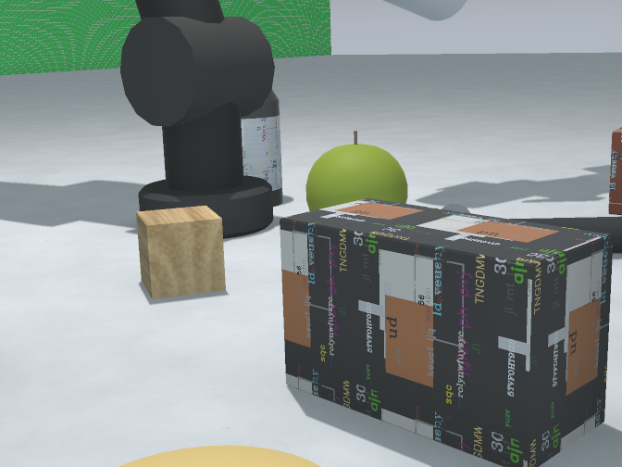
Weighing point (x=386, y=196) against the block near (x=180, y=251) for camera distance, the nearer is the block near (x=180, y=251).
The camera is separated from the box near (x=450, y=323) by 31.6cm.
In this image, the depth of point (x=565, y=423) is roughly 31.8cm.
